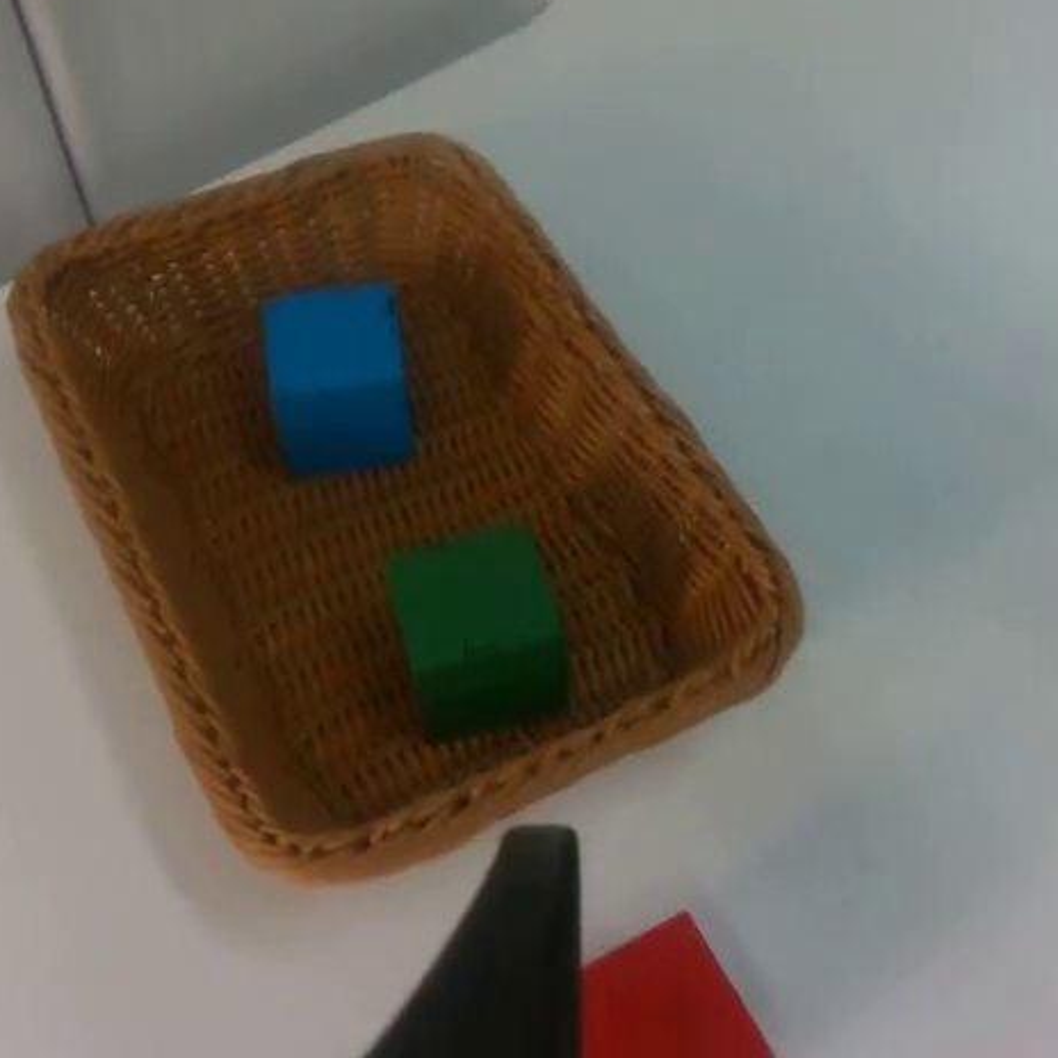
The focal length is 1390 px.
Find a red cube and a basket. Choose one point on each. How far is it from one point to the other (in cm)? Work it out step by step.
Red cube: pixel (671, 1002), depth ≈ 39.5 cm
Basket: pixel (739, 534), depth ≈ 46.5 cm
Gap in the image plane ≈ 13.4 cm
Depth gap = 46.5 - 39.5 = 7.0 cm
Distance = √(gap in the image plane² + depth gap²) = √(13.4² + 7.0²) = 15.1 cm
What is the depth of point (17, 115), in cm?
59.9
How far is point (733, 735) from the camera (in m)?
0.496
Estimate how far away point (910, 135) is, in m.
0.688
